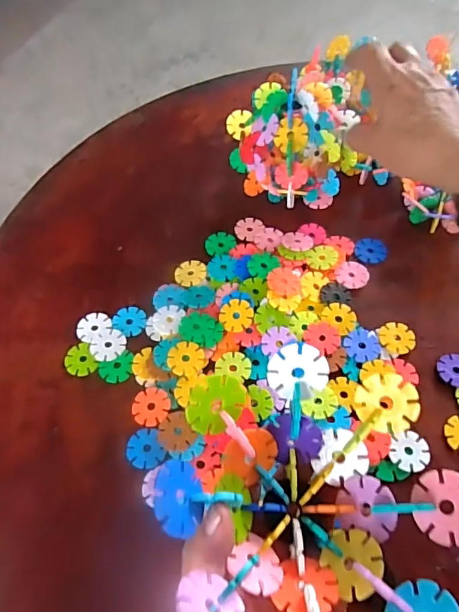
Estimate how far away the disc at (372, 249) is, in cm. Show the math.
Endpoints: (353, 252), (387, 252)
Physical size ≈ 3.5 cm
Size in the image = 387 - 353 = 34 px
Focal length ≈ 480 px
Depth = focal length * physical size / size in the image = 480 * 3.5 / 34 = 49.4 cm
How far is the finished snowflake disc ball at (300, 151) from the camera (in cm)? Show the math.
Endpoints: (225, 119), (359, 119)
Physical size ≈ 13.5 cm
Size in the image = 359 - 225 = 134 px
Depth = focal length * physical size / size in the image = 480 * 13.5 / 134 = 48.4 cm
